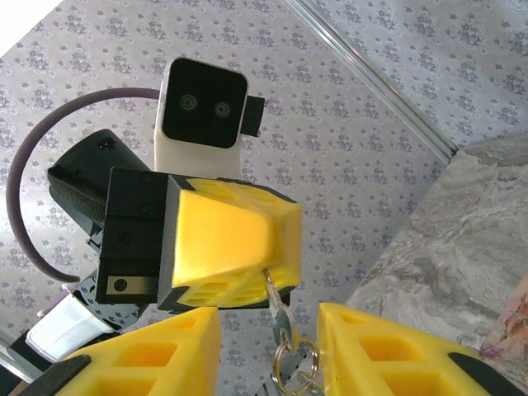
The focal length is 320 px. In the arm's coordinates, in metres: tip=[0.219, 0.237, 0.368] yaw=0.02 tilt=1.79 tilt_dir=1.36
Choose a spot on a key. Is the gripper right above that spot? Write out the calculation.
Key: pixel (285, 322)
Where the gripper would land: below the picture
Error right in the picture ≈ 0.002 m
Error up in the picture ≈ 0.003 m
Picture right, in the arm's axes = (cos(yaw), sin(yaw)) = (cos(0.02), sin(0.02)) = (1.000, 0.020)
Picture up, in the arm's axes = (-sin(yaw), cos(yaw)) = (-0.020, 1.000)
Move = error right * picture right + error up * picture up = 0.002 * (1.000, 0.020) + 0.003 * (-0.020, 1.000) = (0.002, 0.003) m
Goal = tip + move = (0.219, 0.237) + (0.002, 0.003) = (0.221, 0.240) m
Length of the move = sqrt(0.002^2 + 0.003^2) = 0.004 m
Lined up (within 0.02 m)? 0.004 < 0.02, so yes
